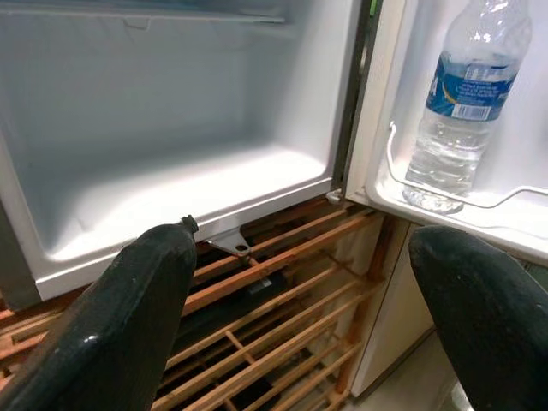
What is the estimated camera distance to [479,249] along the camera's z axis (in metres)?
0.076

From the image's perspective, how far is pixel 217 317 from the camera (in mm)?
494

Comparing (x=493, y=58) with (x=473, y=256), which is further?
(x=493, y=58)

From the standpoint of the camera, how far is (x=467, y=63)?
0.280 m

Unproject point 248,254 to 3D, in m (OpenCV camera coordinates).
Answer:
(-0.032, 0.056, 0.393)

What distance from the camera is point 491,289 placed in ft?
0.218

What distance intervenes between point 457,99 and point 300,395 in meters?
0.558

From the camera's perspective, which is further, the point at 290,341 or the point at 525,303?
the point at 290,341

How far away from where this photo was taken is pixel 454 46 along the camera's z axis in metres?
0.286

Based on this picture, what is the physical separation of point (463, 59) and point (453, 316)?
27.1 cm

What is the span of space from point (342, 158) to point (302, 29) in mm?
173

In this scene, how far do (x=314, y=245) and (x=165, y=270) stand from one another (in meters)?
0.359

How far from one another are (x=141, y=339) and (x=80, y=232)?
319 millimetres

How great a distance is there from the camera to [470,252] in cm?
7.6

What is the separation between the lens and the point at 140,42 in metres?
0.430

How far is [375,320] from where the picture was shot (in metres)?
0.748

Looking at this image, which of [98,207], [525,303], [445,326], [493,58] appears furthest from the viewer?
[98,207]

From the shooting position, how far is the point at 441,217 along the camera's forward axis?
35.2cm

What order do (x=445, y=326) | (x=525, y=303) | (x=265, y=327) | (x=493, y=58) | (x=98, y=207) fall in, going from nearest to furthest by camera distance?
(x=525, y=303), (x=445, y=326), (x=493, y=58), (x=98, y=207), (x=265, y=327)

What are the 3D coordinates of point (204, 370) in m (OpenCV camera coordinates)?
(-0.103, 0.234, 0.490)

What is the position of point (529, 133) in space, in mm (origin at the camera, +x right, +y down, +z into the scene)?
(246, -70, 337)

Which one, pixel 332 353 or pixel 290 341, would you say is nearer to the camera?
pixel 290 341

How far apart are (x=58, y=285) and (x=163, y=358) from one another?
278 millimetres
